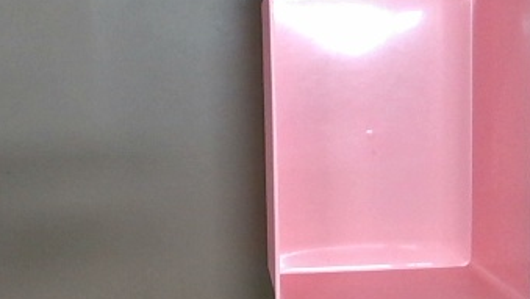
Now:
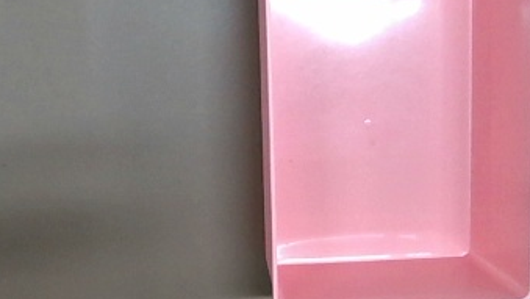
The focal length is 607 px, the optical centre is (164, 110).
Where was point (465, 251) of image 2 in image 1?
[466, 261]
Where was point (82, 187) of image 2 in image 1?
[85, 195]
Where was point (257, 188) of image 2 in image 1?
[259, 197]
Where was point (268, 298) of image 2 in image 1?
out of view
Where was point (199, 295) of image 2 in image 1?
out of view
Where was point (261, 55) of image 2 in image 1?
[265, 65]
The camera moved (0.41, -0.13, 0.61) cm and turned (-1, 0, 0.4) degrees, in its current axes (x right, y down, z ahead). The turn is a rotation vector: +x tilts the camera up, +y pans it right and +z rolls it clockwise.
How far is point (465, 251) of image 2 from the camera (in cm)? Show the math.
Match in image 1: (466, 261)
Lens distortion: small
Corrected for the turn = (466, 261) rotated by (1, 0, -0.4) degrees = (466, 248)
Shift in y = 248 − 251 = -3 px, too small to triangulate
Depth ≈ 64.5 cm
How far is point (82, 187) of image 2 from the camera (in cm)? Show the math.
Match in image 1: (85, 195)
Lens distortion: small
Corrected for the turn = (85, 195) rotated by (1, 0, -0.4) degrees = (86, 185)
Shift in x = 86 − 82 = 4 px, too small to triangulate
Depth ≈ 64.6 cm
